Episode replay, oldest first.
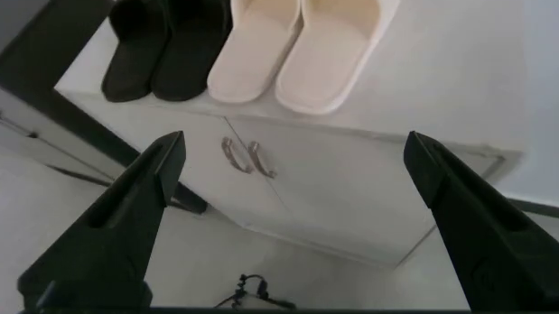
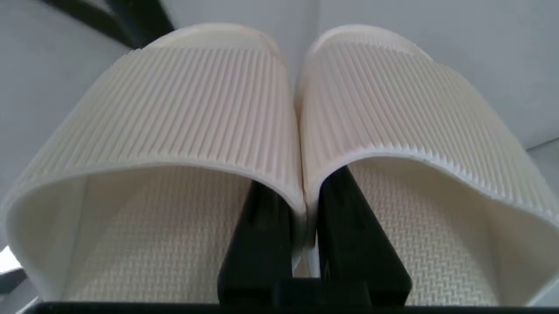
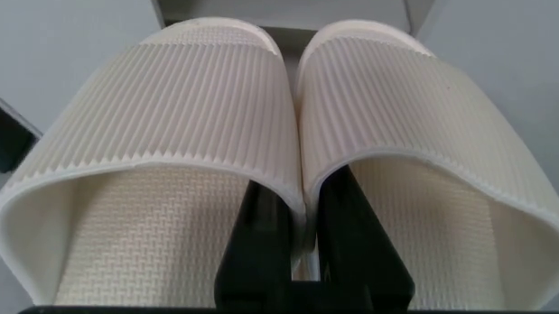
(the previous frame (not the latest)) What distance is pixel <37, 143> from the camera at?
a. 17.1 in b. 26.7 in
b
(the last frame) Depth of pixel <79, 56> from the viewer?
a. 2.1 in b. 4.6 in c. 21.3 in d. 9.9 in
d
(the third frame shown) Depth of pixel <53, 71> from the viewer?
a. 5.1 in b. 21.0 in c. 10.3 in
c
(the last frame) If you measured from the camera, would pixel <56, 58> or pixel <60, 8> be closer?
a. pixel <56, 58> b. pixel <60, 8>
b
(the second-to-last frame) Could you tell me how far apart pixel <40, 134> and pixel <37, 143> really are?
0.9 in.
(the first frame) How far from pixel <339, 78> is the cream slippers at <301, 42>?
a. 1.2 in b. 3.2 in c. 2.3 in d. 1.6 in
b
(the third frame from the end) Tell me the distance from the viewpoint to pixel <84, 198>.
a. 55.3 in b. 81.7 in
a
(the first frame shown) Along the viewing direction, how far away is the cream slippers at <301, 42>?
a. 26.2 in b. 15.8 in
b
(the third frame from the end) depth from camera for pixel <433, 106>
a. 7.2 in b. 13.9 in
b
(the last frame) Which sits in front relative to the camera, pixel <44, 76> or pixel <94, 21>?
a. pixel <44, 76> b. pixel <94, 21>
b
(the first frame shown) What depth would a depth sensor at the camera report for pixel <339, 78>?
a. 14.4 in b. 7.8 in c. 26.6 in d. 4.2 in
a
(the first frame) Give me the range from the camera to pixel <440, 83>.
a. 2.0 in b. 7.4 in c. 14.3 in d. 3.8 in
c
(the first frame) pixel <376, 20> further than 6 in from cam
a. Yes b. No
a
